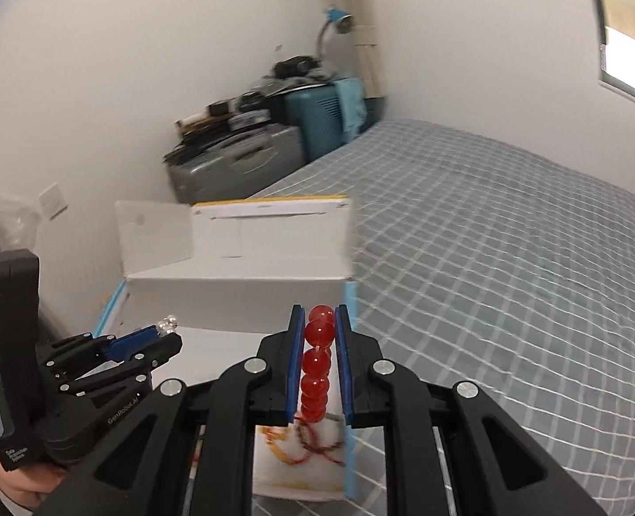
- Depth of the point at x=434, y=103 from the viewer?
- approximately 96.4 cm
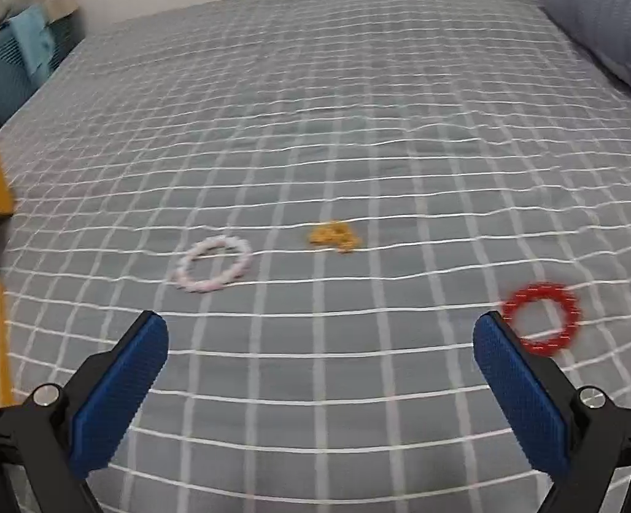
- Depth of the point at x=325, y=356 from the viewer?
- approximately 28.2 cm
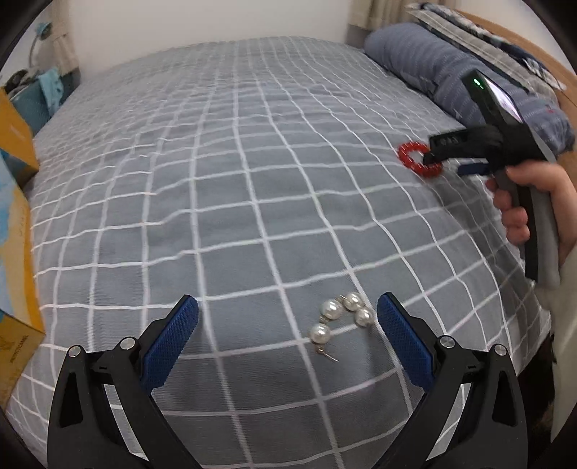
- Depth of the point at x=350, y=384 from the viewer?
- approximately 10.3 cm
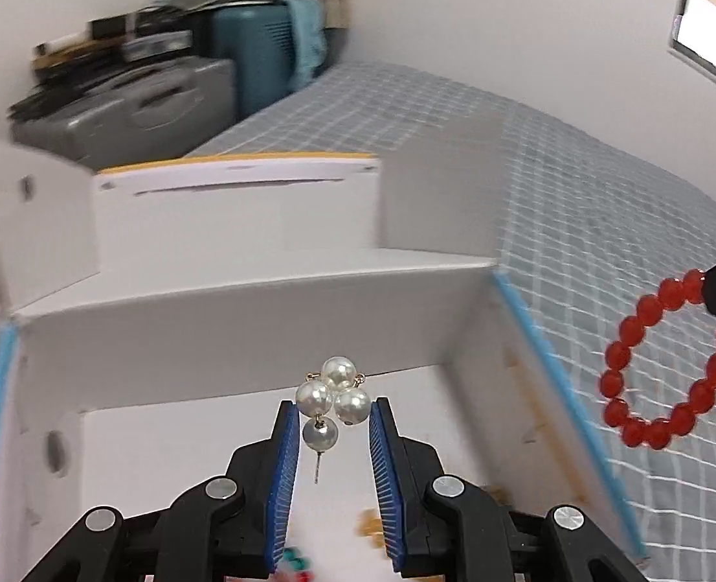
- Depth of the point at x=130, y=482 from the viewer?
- approximately 23.4 cm
